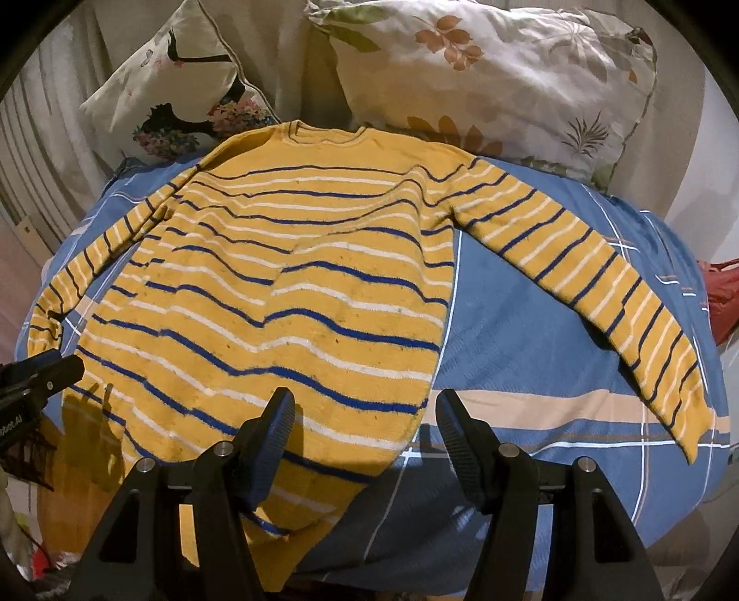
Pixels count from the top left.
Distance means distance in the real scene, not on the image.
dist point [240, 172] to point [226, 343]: 26.4 cm
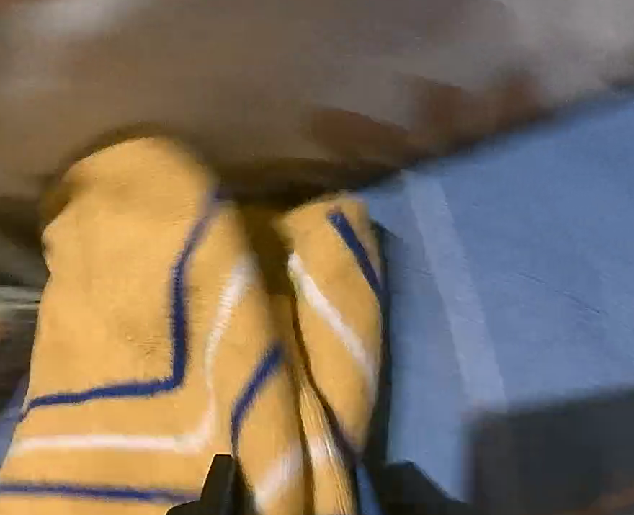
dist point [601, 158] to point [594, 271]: 5.7 cm
